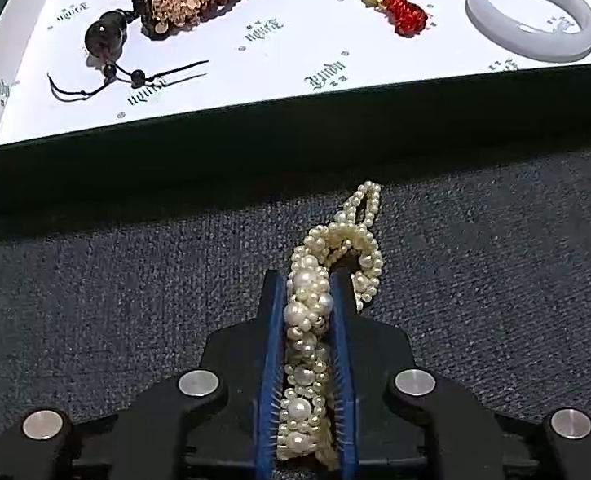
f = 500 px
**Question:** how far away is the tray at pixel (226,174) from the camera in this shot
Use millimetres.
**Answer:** 157 mm

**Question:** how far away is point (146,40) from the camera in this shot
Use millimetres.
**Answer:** 208 mm

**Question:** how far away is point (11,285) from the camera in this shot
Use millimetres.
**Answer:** 146 mm

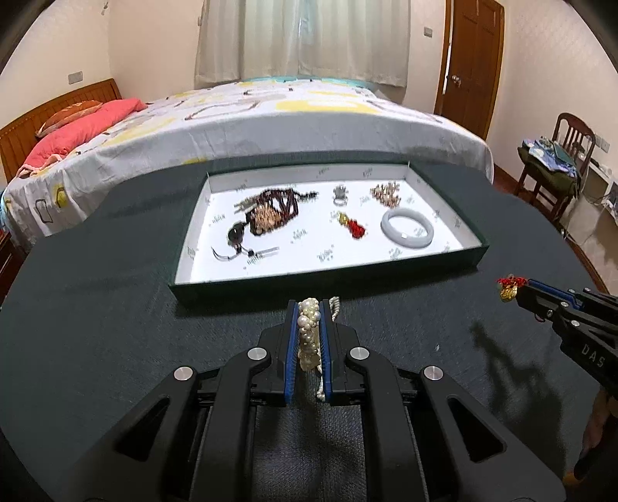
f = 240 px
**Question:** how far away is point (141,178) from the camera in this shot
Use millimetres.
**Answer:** 428 mm

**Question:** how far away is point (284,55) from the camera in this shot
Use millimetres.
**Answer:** 1294 mm

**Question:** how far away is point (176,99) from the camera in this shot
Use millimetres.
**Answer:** 1129 mm

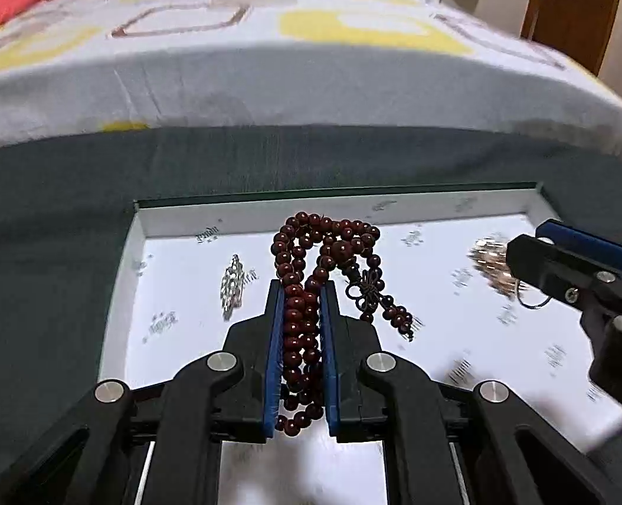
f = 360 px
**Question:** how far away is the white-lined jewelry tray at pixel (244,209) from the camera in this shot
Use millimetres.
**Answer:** 243 mm

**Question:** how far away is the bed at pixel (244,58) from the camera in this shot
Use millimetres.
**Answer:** 360 mm

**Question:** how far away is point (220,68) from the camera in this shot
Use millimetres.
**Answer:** 363 mm

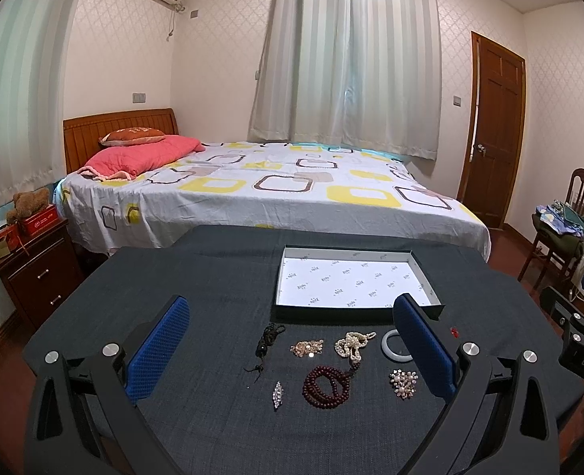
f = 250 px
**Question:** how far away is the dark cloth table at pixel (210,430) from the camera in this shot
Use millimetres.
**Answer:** 228 mm

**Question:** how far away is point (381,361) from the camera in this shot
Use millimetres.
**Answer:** 339 mm

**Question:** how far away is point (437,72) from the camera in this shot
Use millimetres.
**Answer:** 1508 mm

